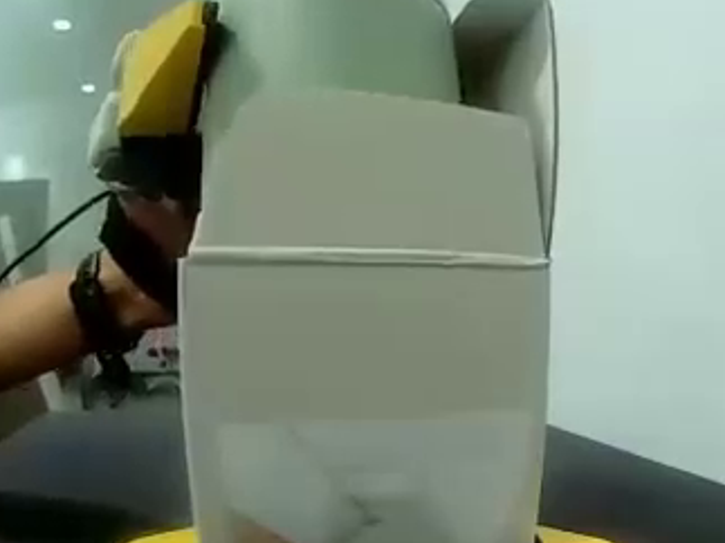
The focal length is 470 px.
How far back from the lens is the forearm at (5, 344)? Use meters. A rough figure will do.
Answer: Around 0.24 m
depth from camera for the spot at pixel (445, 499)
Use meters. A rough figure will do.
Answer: Around 0.07 m
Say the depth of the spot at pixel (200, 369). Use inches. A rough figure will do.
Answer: Around 3 in
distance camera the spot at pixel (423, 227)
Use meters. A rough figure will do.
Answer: Around 0.08 m
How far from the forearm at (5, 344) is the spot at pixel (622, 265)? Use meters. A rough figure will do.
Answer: Around 0.59 m
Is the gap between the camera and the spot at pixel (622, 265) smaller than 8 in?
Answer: No
